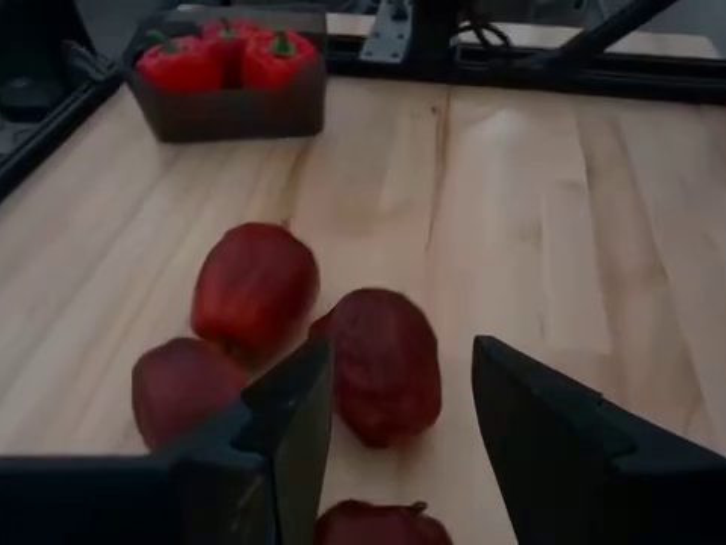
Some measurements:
Is point x=31, y=321 at less than 500 mm from the camera?
A: No
B: Yes
B
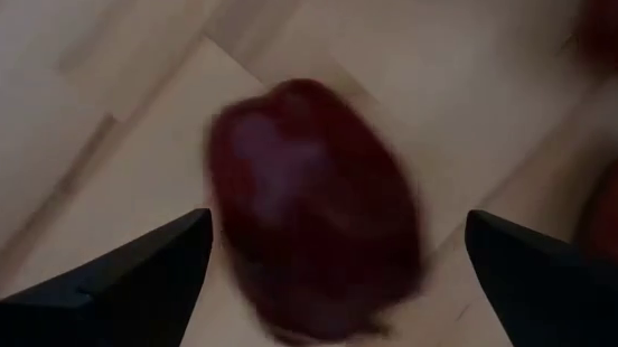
Is point x=517, y=209 at less than 82 mm from the camera?
A: No
B: Yes
A
